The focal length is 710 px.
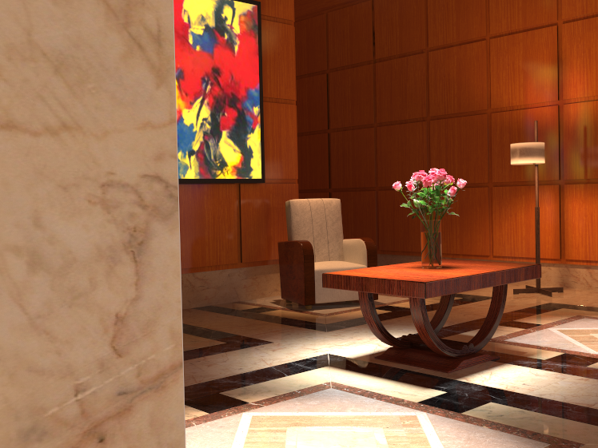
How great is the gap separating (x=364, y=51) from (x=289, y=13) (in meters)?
2.14

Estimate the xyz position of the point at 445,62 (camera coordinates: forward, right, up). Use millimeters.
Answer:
(8199, 1675, 1849)

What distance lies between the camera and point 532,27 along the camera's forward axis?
24.4 feet

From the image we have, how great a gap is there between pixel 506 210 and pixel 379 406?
16.0ft

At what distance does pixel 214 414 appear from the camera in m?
3.21

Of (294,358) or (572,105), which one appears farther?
(572,105)

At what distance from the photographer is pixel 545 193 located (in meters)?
7.40

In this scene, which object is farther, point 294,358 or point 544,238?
point 544,238

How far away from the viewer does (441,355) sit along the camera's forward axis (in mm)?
4129

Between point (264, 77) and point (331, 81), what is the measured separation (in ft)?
9.02

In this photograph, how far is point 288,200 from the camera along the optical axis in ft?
23.4

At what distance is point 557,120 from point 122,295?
7319 millimetres

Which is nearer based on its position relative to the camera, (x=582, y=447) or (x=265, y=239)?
(x=582, y=447)

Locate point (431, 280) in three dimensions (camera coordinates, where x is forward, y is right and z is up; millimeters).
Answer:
(3657, 673, -289)

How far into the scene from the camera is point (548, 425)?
119 inches

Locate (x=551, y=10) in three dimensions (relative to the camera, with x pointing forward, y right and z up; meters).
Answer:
(7.28, 2.54, 2.15)

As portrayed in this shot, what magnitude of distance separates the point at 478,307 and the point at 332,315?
4.22ft

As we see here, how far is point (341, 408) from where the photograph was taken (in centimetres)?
328

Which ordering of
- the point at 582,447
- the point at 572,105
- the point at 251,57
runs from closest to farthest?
the point at 582,447
the point at 251,57
the point at 572,105

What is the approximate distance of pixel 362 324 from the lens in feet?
17.8

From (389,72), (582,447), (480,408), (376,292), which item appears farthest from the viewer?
(389,72)

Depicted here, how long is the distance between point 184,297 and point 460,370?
3.03m

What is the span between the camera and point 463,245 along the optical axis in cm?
813
